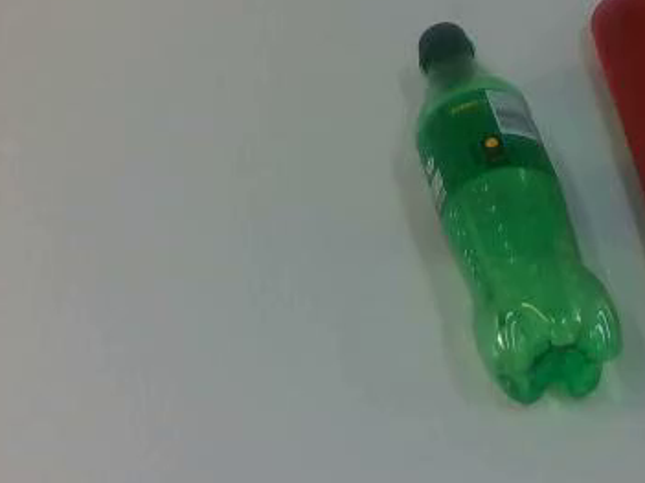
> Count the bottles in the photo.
One bottle
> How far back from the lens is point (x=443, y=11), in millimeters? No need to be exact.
700
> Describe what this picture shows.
A green plastic bottle with a dark cap lies on a plain whitish surface, with part of a red object at the right edge.
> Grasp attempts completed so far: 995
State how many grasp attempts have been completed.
995 grasp attempts
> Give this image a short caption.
Green bottle on a pale surface
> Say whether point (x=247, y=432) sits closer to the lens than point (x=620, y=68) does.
Yes.
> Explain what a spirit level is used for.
A spirit level is used to check whether a surface is perfectly horizontal or vertical.
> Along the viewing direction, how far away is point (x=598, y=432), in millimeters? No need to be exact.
469
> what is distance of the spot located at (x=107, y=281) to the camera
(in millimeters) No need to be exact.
566
